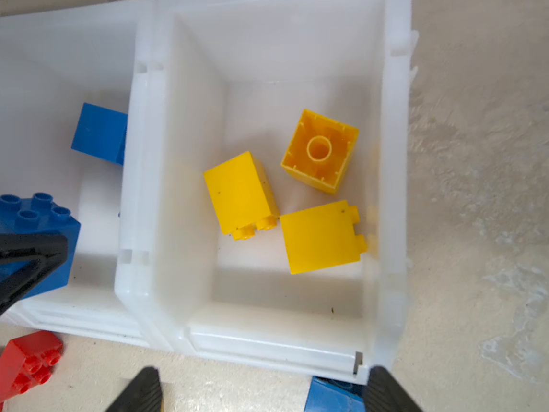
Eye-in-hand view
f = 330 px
**With a barrier placed midway between the yellow brick at (324,244) and the small blue brick at (100,132), which side of it in the image, left or right, would the arm reach to grab the small blue brick at (100,132)?**
left

**If the wrist camera were aimed at the small blue brick at (100,132), which way should it pan to aim at the yellow brick at (324,244), right or left?**
right

**Cropping slivers off the image's lower edge, which object is lost sooner, the yellow lego at (318,154) or the yellow brick at (324,244)?**
the yellow brick

